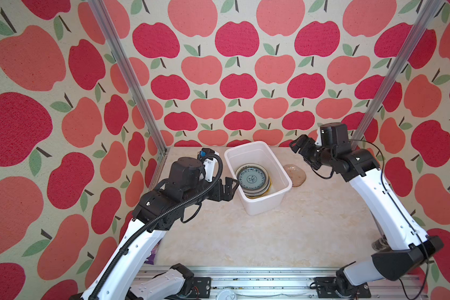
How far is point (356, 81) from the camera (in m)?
0.949
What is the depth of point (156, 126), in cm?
113.7
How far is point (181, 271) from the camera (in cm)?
65.9
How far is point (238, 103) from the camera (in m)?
1.046
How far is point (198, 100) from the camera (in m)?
1.022
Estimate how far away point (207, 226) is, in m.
0.919
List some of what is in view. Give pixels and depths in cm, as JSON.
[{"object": "white round cap", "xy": [226, 299], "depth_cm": 68.2}]
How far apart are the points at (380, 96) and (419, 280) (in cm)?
82.2
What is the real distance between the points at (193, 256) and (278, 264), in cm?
36.4
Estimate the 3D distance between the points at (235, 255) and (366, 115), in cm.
98.7
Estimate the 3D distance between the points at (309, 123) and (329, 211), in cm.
50.7
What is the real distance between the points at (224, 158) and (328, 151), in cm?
51.8
